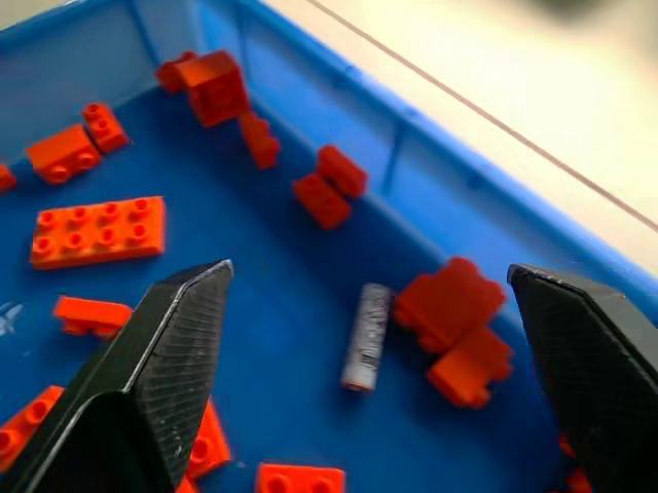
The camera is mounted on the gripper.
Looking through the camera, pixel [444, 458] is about 159 mm away.
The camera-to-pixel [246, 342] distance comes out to 181 mm.
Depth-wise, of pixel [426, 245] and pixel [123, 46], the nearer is pixel [426, 245].
